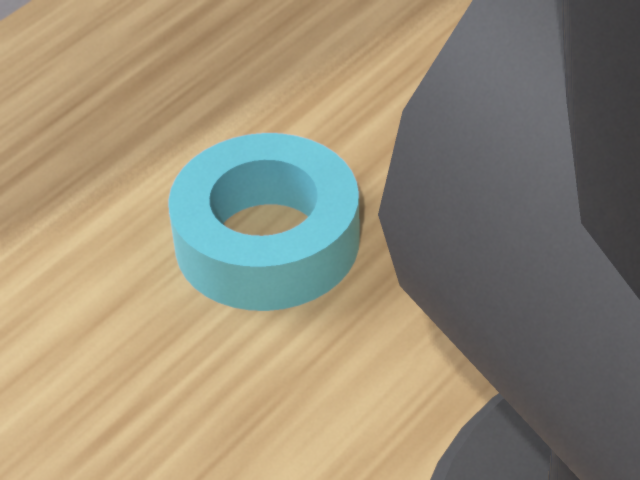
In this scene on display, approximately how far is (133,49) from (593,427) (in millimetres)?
314

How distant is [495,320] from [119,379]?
0.18 metres

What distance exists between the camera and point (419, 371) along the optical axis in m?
0.41

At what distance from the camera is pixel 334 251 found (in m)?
0.43

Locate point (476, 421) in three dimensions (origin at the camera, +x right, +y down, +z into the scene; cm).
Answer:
(3.8, 4.4, 36.0)

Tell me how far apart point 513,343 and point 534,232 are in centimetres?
2.2

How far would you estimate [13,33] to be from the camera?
527mm

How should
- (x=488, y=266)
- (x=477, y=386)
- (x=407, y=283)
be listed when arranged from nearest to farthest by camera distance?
(x=488, y=266) → (x=407, y=283) → (x=477, y=386)

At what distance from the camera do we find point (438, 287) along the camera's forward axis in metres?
0.27

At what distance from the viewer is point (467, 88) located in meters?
0.25

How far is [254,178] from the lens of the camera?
45.4 cm

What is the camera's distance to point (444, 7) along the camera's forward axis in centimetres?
52.8

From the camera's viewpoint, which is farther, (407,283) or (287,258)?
(287,258)

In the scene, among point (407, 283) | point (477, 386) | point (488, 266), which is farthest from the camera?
point (477, 386)

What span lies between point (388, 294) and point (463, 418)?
49mm

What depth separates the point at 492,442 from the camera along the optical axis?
354 millimetres

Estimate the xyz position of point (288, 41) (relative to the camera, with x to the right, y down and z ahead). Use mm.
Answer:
(-11, -69, 518)

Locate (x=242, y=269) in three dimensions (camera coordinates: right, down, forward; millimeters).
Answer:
(-22, 8, 420)

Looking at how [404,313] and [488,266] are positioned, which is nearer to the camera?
[488,266]

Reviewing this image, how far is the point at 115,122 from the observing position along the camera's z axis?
49.2cm

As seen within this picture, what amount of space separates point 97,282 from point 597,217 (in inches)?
9.52

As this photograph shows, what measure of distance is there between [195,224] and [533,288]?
0.657ft
